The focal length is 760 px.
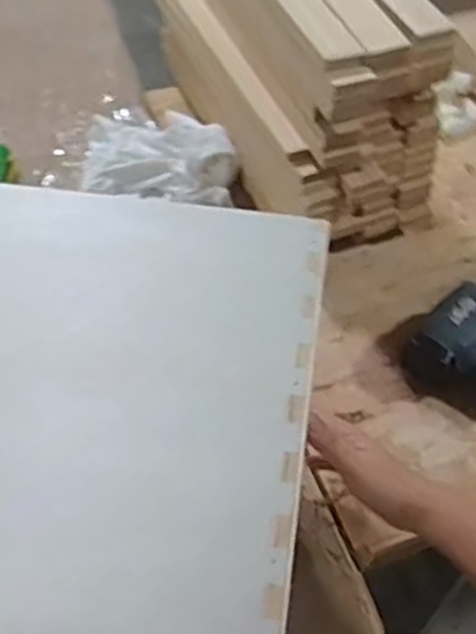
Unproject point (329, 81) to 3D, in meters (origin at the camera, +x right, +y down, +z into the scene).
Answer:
(0.078, -0.197, 0.650)

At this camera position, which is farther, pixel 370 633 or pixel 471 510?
pixel 370 633

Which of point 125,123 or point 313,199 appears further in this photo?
point 125,123

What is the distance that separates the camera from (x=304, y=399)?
0.350 m

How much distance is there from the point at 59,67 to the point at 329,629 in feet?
2.554

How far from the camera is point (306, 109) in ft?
2.359

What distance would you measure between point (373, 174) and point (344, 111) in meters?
0.102

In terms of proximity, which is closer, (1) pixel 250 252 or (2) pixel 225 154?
(1) pixel 250 252

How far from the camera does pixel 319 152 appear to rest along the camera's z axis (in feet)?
2.378

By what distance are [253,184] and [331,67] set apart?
0.241 meters

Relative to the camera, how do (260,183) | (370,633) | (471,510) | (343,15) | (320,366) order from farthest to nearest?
1. (260,183)
2. (320,366)
3. (343,15)
4. (370,633)
5. (471,510)

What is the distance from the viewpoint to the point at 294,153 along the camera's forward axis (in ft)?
2.442

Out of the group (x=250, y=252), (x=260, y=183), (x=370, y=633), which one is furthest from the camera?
(x=260, y=183)

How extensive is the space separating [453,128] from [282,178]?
1.020ft

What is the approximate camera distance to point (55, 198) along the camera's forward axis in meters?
0.439

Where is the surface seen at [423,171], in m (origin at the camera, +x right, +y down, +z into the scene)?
(0.197, -0.154, 0.808)

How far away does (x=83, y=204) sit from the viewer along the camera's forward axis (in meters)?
0.438

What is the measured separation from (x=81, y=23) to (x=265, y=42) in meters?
0.450

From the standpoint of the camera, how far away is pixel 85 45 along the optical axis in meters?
1.061

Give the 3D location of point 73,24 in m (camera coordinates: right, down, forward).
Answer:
(-0.224, -0.400, 1.102)

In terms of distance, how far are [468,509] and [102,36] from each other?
0.841 meters

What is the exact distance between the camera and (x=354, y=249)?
2.823ft

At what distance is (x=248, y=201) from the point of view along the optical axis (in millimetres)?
897
